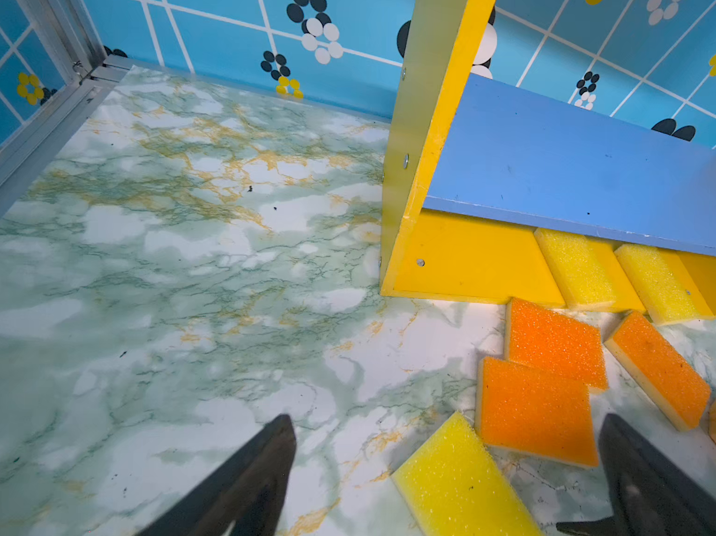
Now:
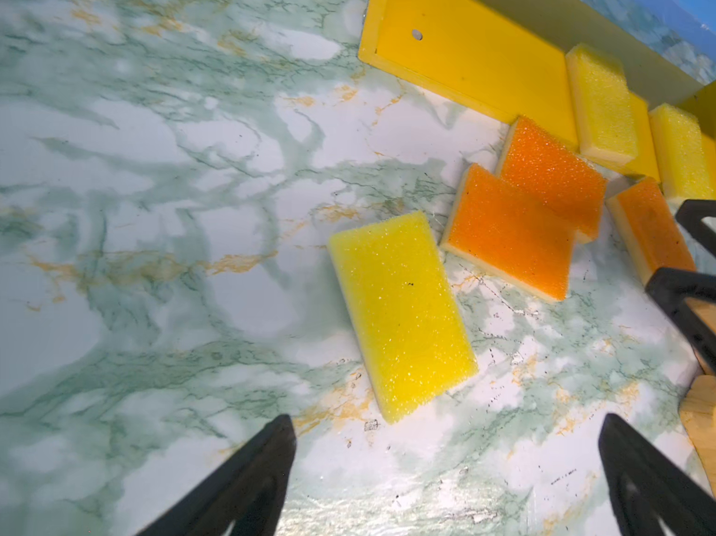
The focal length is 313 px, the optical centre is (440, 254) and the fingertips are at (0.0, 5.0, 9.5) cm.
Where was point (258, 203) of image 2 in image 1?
[320, 454]
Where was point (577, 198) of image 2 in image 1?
[579, 355]
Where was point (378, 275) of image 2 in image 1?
[441, 490]
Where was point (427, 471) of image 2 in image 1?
out of view
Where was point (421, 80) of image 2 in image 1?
[430, 295]
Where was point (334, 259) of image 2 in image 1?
[401, 489]
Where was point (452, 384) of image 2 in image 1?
out of view
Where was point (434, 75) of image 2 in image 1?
[439, 289]
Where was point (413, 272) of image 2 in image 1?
[469, 475]
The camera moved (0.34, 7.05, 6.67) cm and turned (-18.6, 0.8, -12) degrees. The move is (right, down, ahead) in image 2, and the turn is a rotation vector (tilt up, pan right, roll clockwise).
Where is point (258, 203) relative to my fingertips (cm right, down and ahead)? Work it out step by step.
Same point in image 1: (320, 454)
Lens distortion: small, but non-square pixels can throw off triangulation
Estimated depth ≈ 20.6 cm
Right of the camera ≈ -12.1 cm
Down from the camera ≈ -3.1 cm
Offset = (right, down, depth) - fingertips = (-12.1, -3.1, 20.6) - (0.0, 5.0, 9.5) = (-12.1, -8.1, 11.1) cm
If I closed now, would that point be between the fingertips? no
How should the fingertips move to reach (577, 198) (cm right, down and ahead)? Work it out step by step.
Same point in image 1: (579, 355)
Lens distortion: small, but non-square pixels can throw off triangulation
Estimated depth ≈ 30.5 cm
Right of the camera ≈ 13.2 cm
Down from the camera ≈ -5.1 cm
Offset = (right, down, depth) - fingertips = (13.2, -5.1, 30.5) - (0.0, 5.0, 9.5) = (13.2, -10.1, 21.0) cm
If I closed now, would that point be between the fingertips? no
